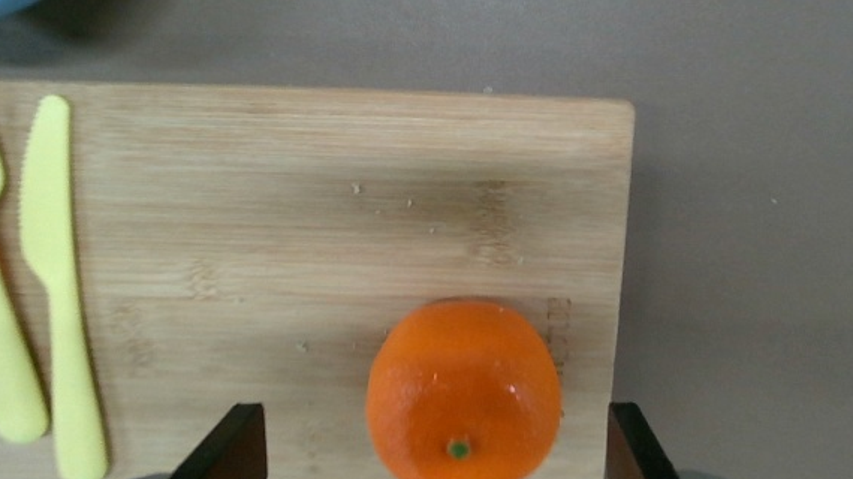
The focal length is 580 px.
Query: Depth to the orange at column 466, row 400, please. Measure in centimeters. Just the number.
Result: 19.8
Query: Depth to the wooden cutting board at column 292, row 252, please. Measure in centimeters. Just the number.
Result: 24.4
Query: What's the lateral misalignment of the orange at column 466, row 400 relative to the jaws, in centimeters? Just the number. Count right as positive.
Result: 0.7
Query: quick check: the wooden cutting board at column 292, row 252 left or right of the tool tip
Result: left
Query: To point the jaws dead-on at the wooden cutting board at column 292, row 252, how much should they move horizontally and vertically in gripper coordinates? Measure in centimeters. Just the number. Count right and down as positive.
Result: [-6.7, -3.2]
